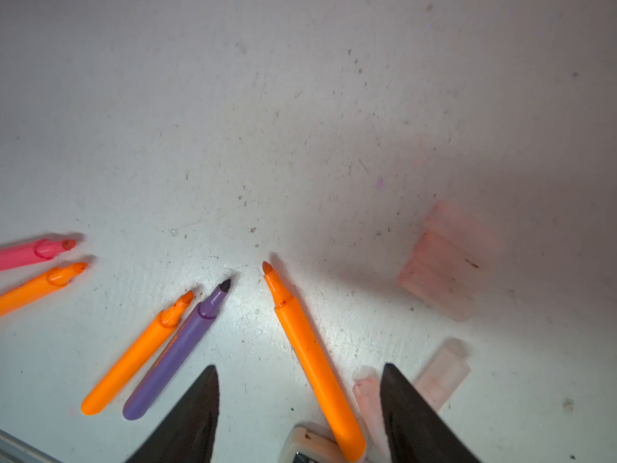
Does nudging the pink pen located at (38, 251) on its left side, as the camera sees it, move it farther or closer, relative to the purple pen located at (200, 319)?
closer
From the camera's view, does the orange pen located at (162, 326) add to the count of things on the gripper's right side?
no
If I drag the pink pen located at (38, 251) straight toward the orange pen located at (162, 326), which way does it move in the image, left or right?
right
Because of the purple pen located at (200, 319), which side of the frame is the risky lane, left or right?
left
